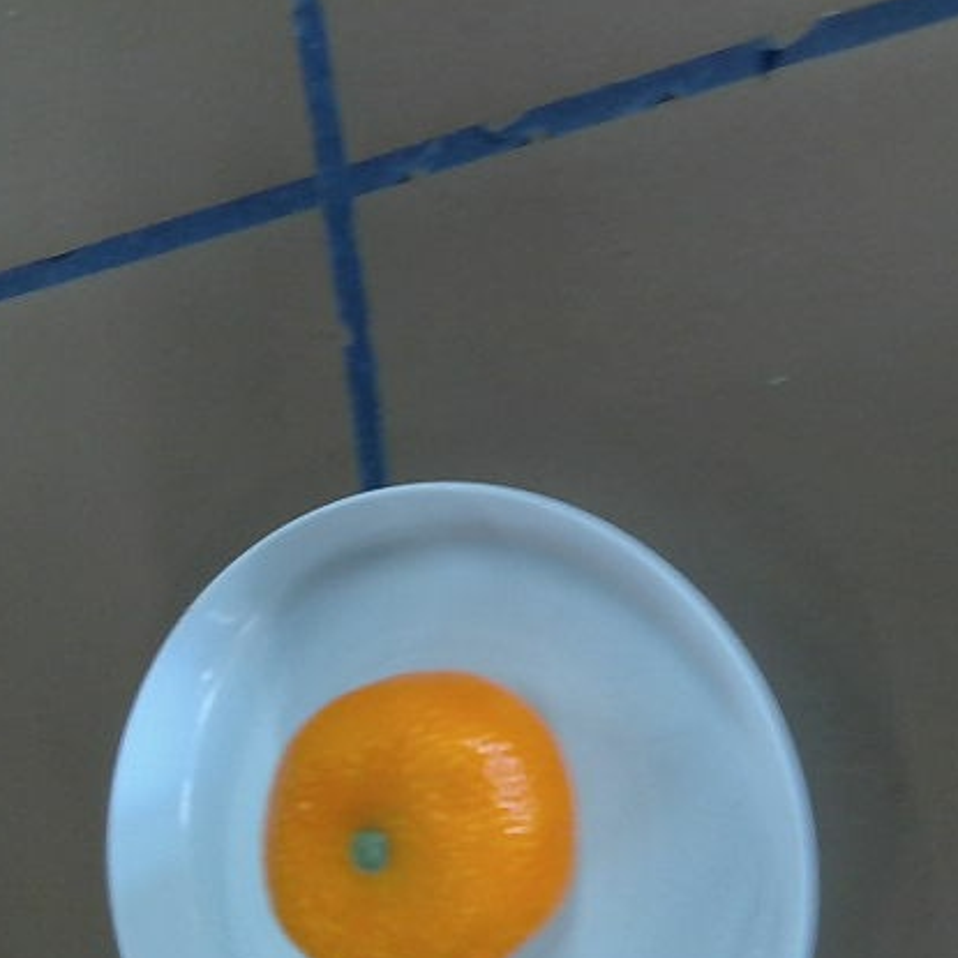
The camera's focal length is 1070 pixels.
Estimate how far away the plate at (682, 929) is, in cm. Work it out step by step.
Physical size ≈ 18.0 cm
Opposite edges: (118, 754), (795, 754)
Size in pixels = 795 - 118 = 677 px
Distance from the camera = focal length * physical size / size in pixels = 1070 * 18.0 / 677 = 28.4 cm
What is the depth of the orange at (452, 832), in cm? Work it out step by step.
Physical size ≈ 7.4 cm
Opposite edges: (263, 851), (573, 820)
Size in pixels = sqrt((573 - 263)^2 + (851 - 820)^2) = 312 px
Distance from the camera = focal length * physical size / size in pixels = 1070 * 7.4 / 312 = 25.4 cm
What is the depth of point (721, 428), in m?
0.278
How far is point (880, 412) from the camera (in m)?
0.268
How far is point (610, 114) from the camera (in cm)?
29.3
